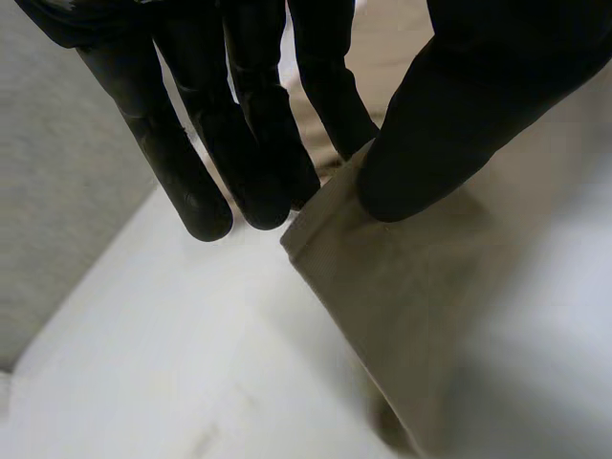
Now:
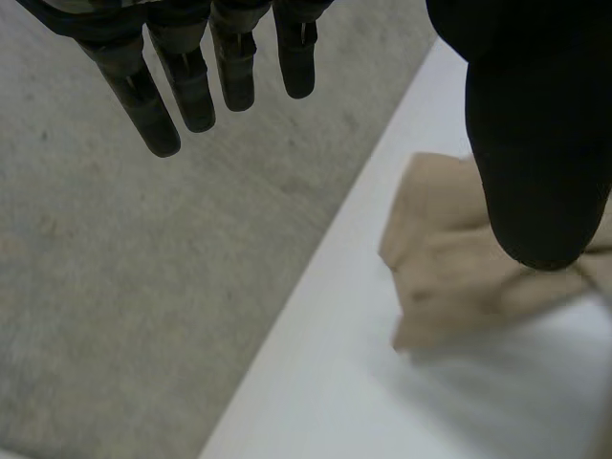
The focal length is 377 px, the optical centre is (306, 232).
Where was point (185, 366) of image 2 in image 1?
[32, 244]
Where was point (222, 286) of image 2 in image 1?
[79, 172]
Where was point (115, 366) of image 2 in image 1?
out of view
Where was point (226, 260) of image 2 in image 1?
[86, 147]
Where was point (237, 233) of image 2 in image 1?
[101, 122]
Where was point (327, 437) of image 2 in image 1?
[153, 294]
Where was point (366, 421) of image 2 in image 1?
[184, 279]
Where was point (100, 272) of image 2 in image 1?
out of view
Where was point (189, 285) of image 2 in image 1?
[42, 165]
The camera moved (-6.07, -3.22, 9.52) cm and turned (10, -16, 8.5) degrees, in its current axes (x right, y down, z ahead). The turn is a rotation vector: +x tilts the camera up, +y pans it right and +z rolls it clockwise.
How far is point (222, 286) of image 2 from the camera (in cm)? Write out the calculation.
Same point in image 1: (79, 172)
Lens distortion: small
Without the rotation = (79, 172) rotated by (-10, 16, -8.5) degrees = (204, 264)
Disparity in y = 264 − 286 = -22 px
Pixels from centre = 264 − 232 = 32 px
Depth = (focal length × move down − pixels from centre × move ahead) ÷ disparity = (377 × (-3.22) − 32 × 9.52) ÷ (-22) = (-1213.94 − 304.64) ÷ (-22) = -1518.58 ÷ (-22) = 69.0 cm
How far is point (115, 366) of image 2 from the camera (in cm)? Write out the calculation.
Same point in image 1: out of view, so can't triangulate
Depth ≈ 61.9 cm
